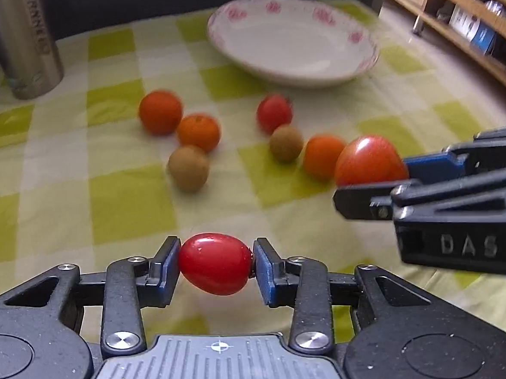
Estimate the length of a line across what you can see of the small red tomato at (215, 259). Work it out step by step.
Real size ≈ 2.8 cm
Opposite edges: (211, 294), (219, 233)
Size in pixels = √((219 - 211)² + (294 - 233)²) = 62 px
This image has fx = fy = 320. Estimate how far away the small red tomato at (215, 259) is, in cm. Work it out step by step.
Distance from the camera = focal length · real size / size in pixels = 320 · 2.8 / 62 = 14.5 cm
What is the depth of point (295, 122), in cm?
26.2
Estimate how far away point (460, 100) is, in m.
0.29
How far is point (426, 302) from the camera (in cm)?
6.9
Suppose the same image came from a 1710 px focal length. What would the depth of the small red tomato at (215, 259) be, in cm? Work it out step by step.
Distance from the camera = focal length · real size / size in pixels = 1710 · 2.8 / 62 = 77.2 cm
